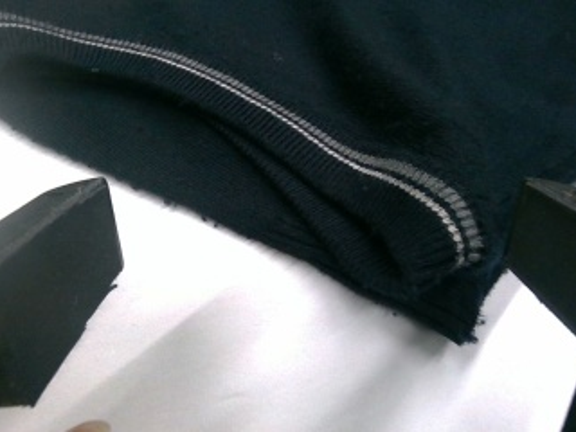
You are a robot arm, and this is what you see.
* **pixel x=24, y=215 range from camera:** 69mm
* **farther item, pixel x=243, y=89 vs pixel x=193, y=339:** pixel x=243, y=89
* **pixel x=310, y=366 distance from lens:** 115mm
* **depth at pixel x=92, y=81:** 158mm
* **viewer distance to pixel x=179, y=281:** 119mm
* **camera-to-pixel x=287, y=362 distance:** 115mm
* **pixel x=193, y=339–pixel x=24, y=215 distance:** 59mm
